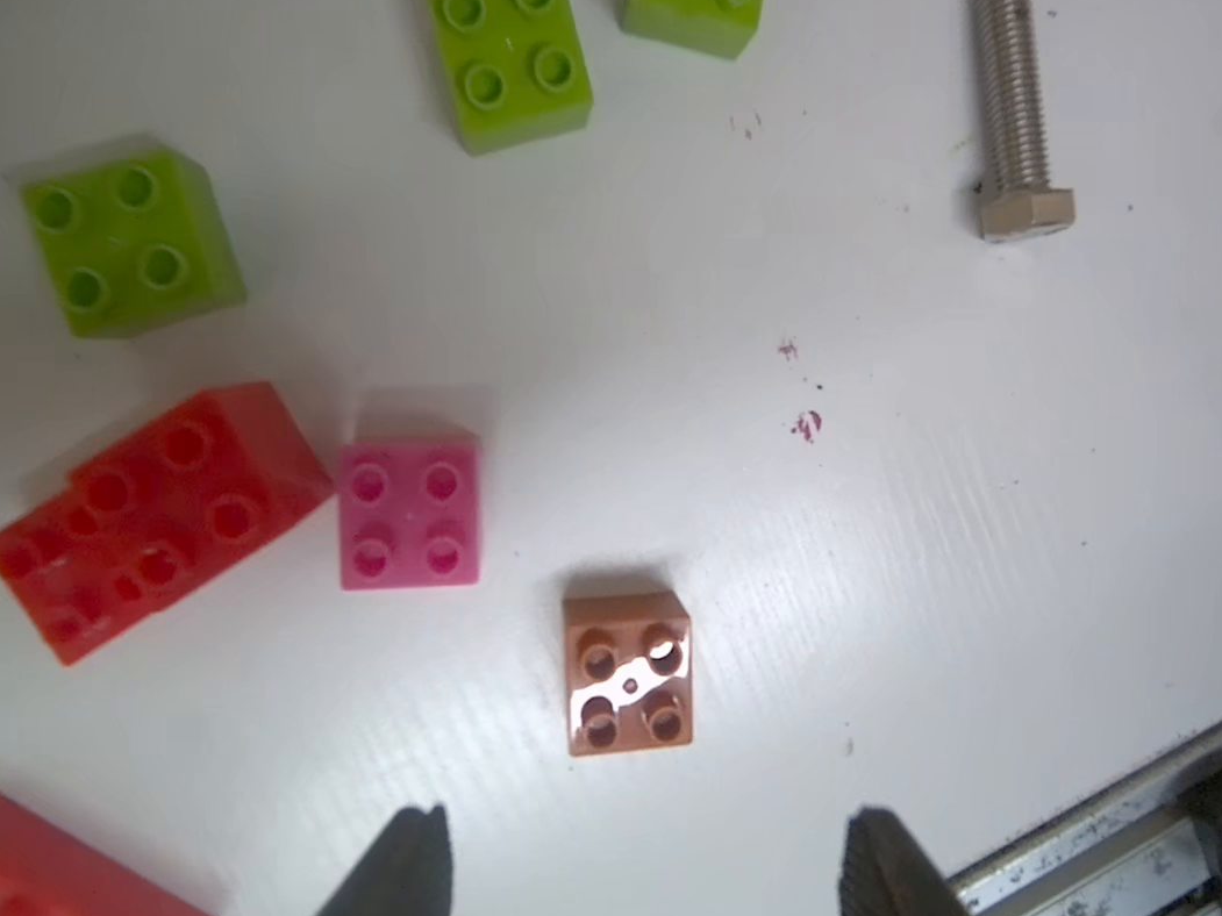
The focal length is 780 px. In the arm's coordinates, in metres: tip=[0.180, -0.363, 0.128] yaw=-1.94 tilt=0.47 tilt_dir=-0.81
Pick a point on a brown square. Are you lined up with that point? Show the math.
Brown square: at (624, 674)
Where the gripper would land: (558, 598)
Gap right in the picture: about 0.015 m
Gap up in the picture: about -0.014 m
Picture right, in the arm's axes = (cos(yaw), sin(yaw)) = (cos(-1.94), sin(-1.94)) = (-0.361, -0.933)
Picture up, in the arm's axes = (-sin(yaw), cos(yaw)) = (0.933, -0.361)
Move = gap right * picture right + gap up * picture up = 0.015 * (-0.361, -0.933) + (-0.014) * (0.933, -0.361) = (-0.018, -0.009) m
Target = tip + move = (0.180, -0.363) + (-0.018, -0.009) = (0.162, -0.372) m
Distance to move = sqrt((-0.018)^2 + (-0.009)^2) = 0.02012 m
Lined up (within 0.02 m)? 0.02012 >= 0.02, so no
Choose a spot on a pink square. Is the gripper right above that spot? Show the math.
Pink square: at (412, 516)
Where the gripper would land: (558, 598)
Gap right in the picture: about -0.035 m
Gap up in the picture: about 0.024 m
Picture right, in the arm's axes = (cos(yaw), sin(yaw)) = (cos(-1.94), sin(-1.94)) = (-0.361, -0.933)
Picture up, in the arm's axes = (-sin(yaw), cos(yaw)) = (0.933, -0.361)
Move = gap right * picture right + gap up * picture up = -0.035 * (-0.361, -0.933) + 0.024 * (0.933, -0.361) = (0.035, 0.024) m
Target = tip + move = (0.180, -0.363) + (0.035, 0.024) = (0.215, -0.339) m
Distance to move = sqrt(0.035^2 + 0.024^2) = 0.042 m
Lined up (within 0.02 m)? 0.042 >= 0.02, so no
